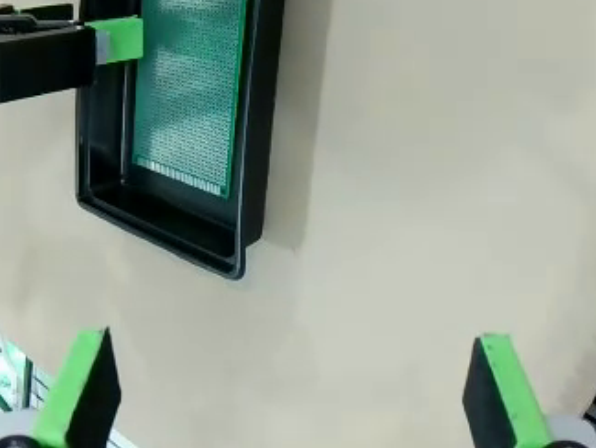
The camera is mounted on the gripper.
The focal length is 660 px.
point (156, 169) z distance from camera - 14.9 inches.
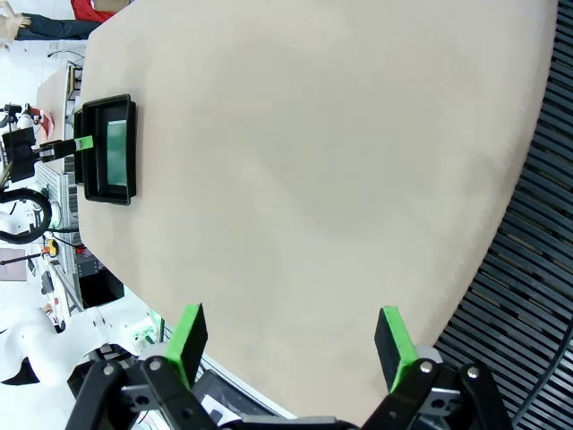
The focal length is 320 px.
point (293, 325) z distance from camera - 13.5 inches.
